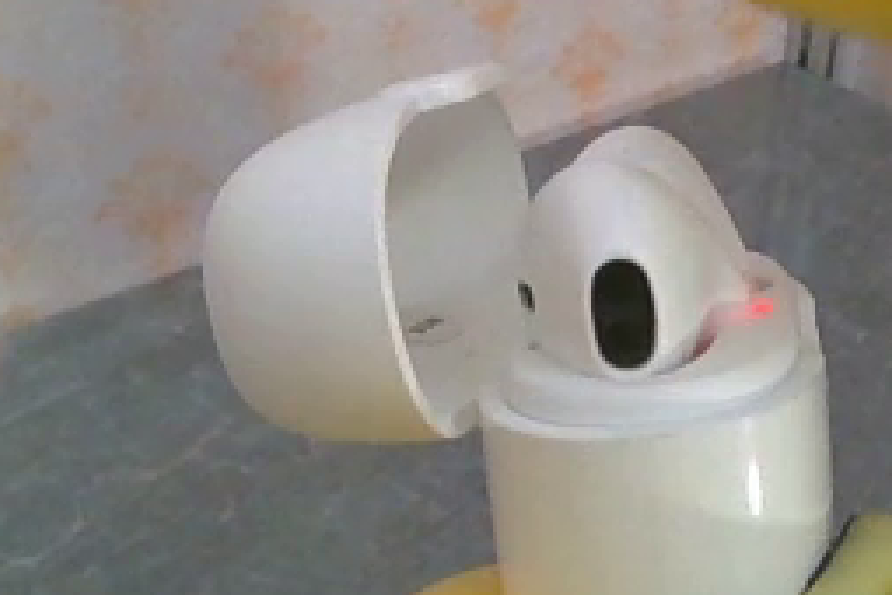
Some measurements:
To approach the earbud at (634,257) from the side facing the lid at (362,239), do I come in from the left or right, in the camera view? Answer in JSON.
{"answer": "left"}
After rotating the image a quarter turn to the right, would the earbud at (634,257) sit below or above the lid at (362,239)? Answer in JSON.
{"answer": "below"}
